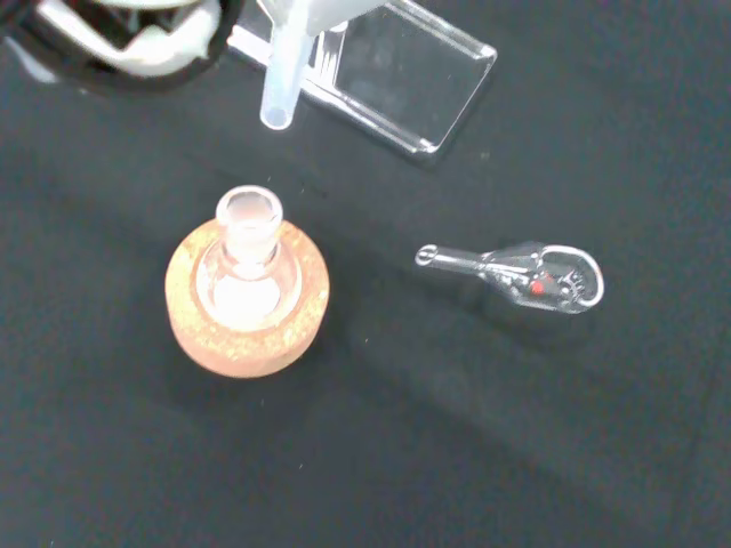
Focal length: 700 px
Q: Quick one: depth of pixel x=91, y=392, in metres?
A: 0.337 metres
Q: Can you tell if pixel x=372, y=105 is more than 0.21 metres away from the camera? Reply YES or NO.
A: YES
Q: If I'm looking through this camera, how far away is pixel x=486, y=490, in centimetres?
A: 35.5 centimetres
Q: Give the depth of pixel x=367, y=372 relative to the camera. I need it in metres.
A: 0.367 metres
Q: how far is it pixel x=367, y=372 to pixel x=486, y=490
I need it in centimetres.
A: 8.4 centimetres
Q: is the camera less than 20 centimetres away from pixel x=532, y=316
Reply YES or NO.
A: NO
